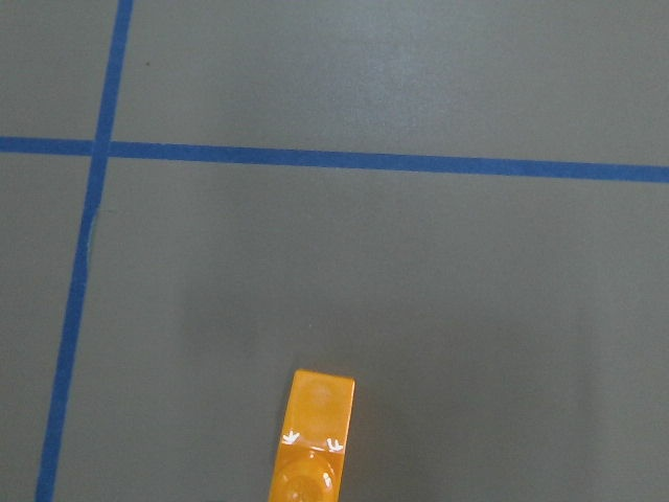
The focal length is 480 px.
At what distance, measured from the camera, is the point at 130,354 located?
269 mm

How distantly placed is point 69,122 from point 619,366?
1.143ft

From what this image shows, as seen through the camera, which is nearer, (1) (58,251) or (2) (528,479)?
(2) (528,479)

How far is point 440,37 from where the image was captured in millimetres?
301

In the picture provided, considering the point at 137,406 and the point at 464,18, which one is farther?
the point at 464,18

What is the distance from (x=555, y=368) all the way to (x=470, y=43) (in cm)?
20.0

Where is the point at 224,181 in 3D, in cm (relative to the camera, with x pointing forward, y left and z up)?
(28.6, 6.6, 4.0)

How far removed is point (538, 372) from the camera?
26.4 cm

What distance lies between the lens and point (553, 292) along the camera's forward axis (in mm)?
272

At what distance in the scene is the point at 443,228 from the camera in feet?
0.916

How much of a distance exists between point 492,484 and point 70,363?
0.781 feet

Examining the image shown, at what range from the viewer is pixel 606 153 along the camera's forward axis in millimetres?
286

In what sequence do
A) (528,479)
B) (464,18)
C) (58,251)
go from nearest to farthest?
(528,479) → (58,251) → (464,18)

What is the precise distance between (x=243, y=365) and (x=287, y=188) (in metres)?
0.104

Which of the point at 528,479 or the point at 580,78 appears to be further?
the point at 580,78

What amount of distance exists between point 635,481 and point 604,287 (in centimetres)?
10.3

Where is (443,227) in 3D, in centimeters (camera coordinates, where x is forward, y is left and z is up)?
(27.9, -6.2, 1.3)

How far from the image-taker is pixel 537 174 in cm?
28.4

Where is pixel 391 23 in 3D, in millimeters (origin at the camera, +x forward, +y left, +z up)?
(303, -35, 142)

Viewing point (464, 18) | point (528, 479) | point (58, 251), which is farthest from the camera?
point (464, 18)

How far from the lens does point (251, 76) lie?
0.298m

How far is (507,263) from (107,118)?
0.253 meters

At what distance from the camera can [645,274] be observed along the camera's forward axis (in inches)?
10.74
